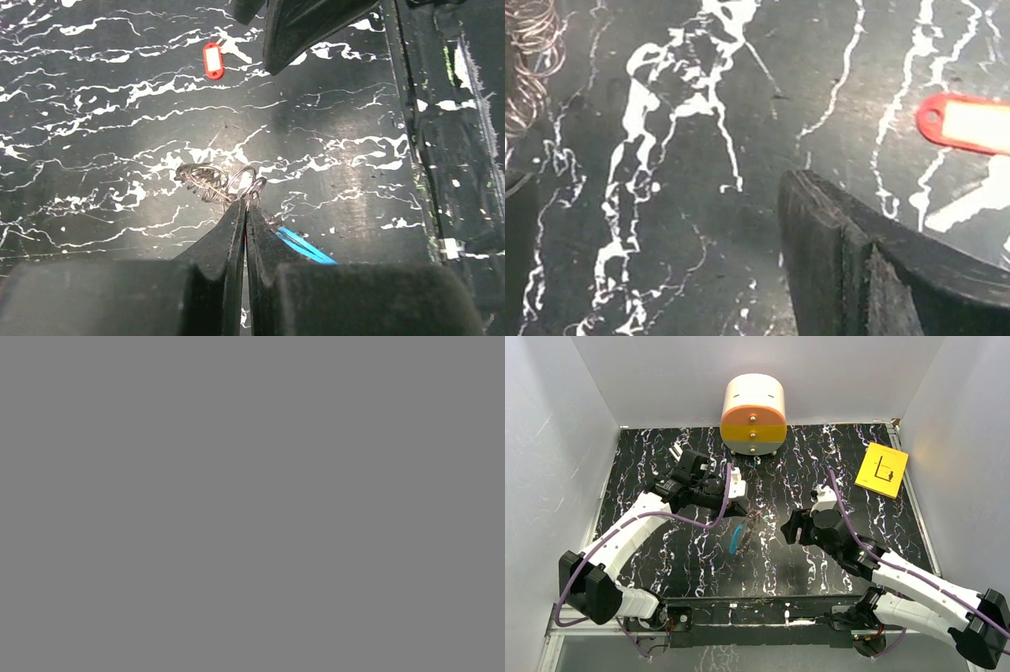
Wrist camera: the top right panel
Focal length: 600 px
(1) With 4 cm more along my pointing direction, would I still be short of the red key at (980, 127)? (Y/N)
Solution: Y.
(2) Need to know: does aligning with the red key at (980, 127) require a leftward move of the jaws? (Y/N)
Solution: N.
